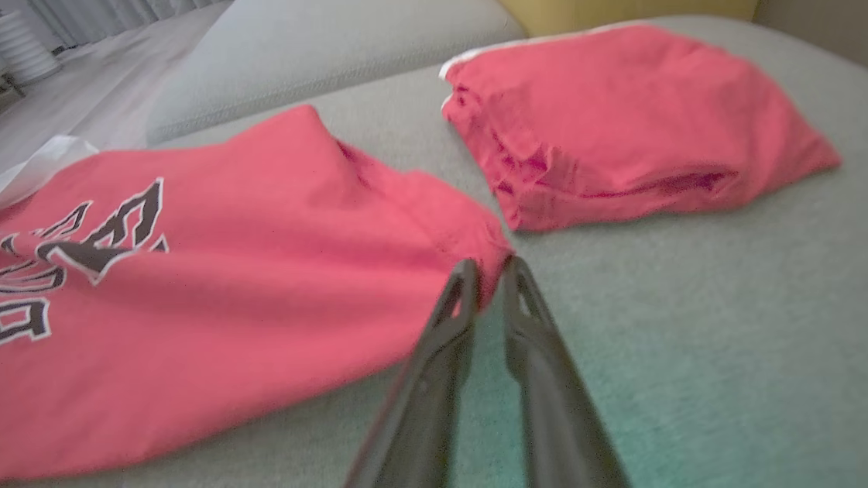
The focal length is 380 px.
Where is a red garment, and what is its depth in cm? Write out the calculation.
Location: (624, 125)
Edges: (465, 141), (791, 104)
Size in the image = √((791 − 465)² + (141 − 104)²) = 328 px
Real size ≈ 17.0 cm
Depth = focal length × real size / size in the image = 380 × 17.0 / 328 = 19.7 cm
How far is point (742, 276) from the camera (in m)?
0.157
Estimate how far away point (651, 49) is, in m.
0.235
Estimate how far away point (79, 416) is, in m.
0.140
